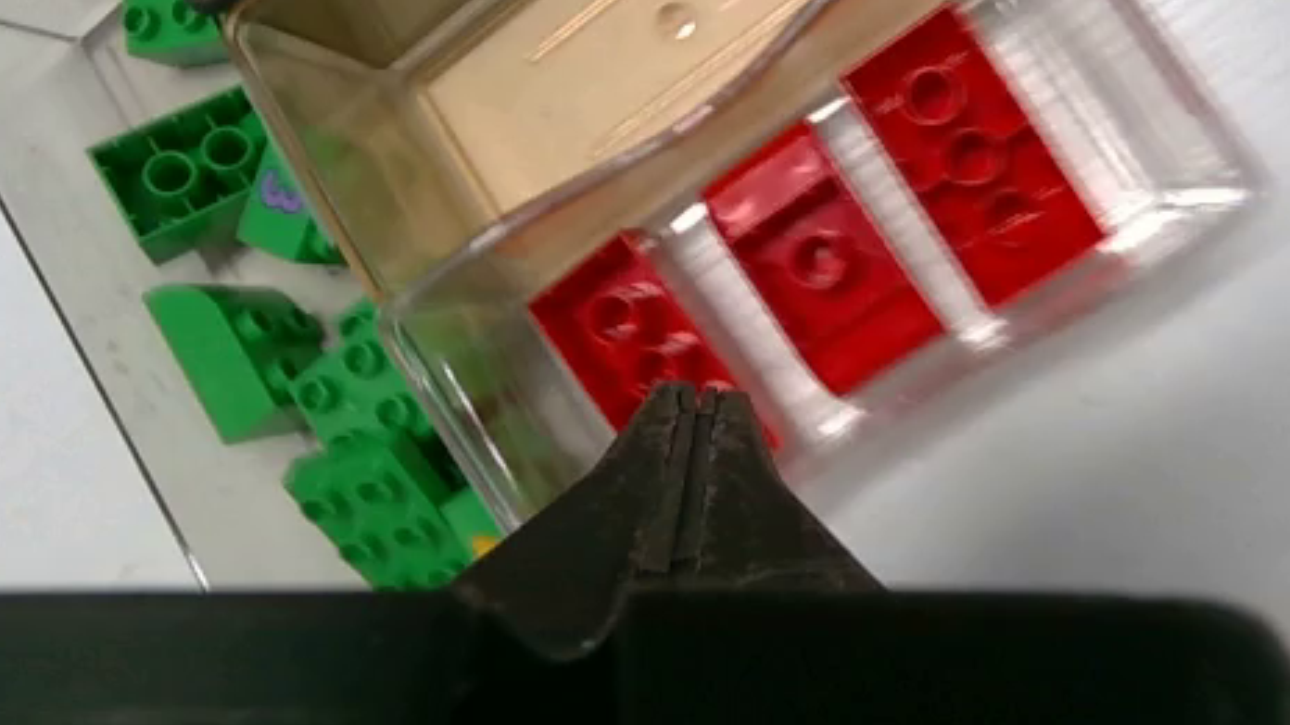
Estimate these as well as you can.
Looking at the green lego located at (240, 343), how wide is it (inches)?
1.4 inches
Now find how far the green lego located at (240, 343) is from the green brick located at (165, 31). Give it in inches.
3.7 inches
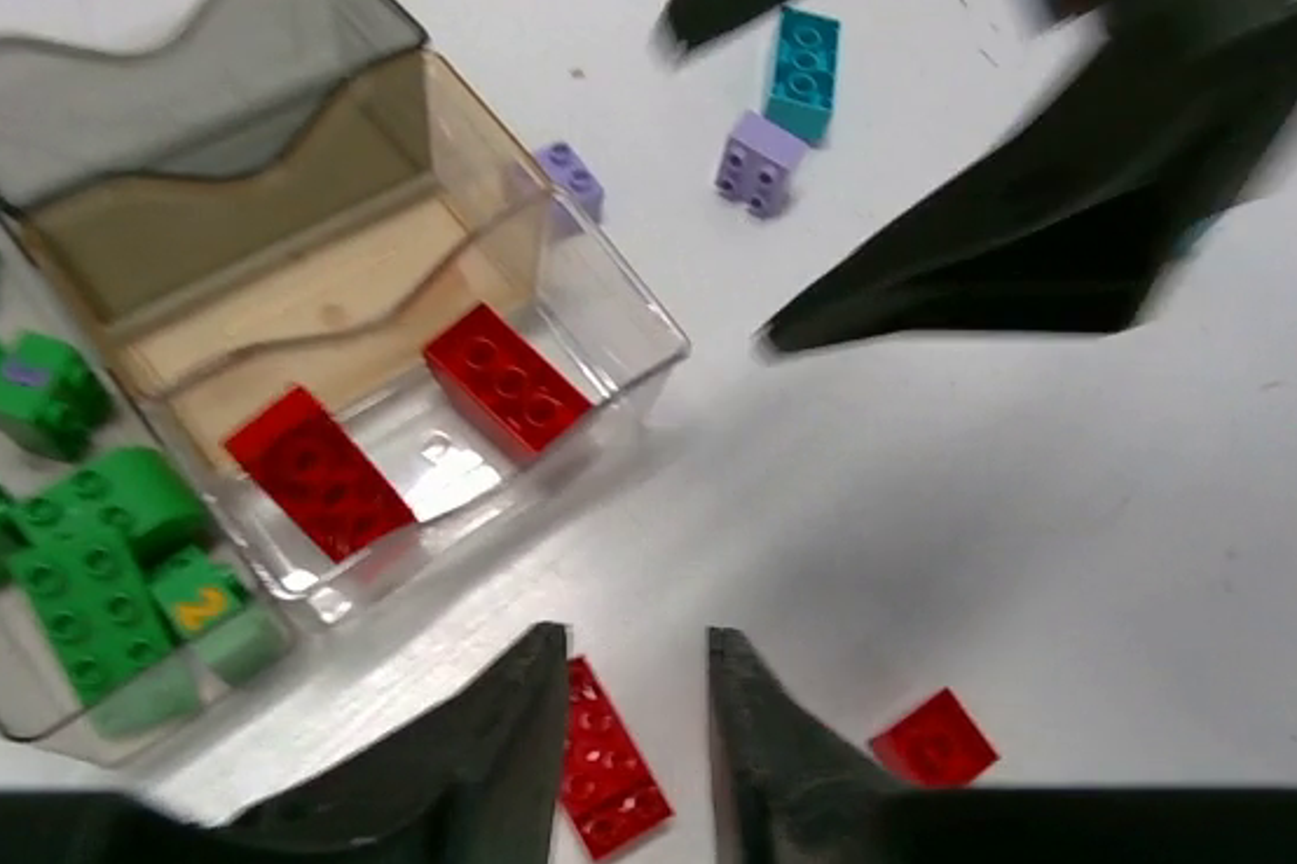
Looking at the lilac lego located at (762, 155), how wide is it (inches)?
1.2 inches
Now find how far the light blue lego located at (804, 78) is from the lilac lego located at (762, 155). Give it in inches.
2.7 inches
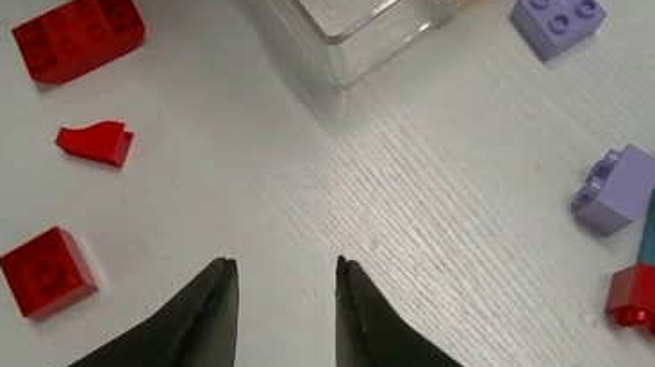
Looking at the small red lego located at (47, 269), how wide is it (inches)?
1.4 inches
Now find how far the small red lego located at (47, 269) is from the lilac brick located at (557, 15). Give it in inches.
10.7 inches
